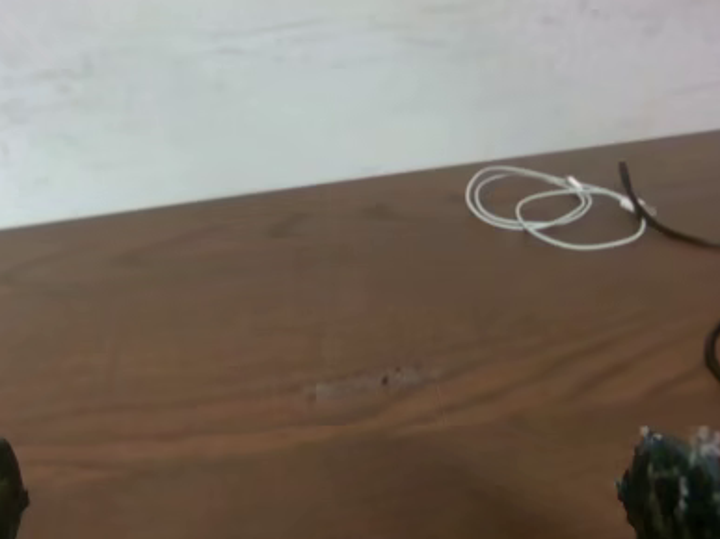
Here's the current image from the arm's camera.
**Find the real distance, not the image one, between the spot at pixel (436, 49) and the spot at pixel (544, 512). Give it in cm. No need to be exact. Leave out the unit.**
44

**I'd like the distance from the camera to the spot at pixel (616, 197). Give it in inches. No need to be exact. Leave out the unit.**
21

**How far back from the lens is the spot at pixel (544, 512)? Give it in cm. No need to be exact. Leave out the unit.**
28

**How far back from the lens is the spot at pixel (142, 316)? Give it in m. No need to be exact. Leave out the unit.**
0.44

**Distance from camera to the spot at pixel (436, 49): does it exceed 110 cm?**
No.

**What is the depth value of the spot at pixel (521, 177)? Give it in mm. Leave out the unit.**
597

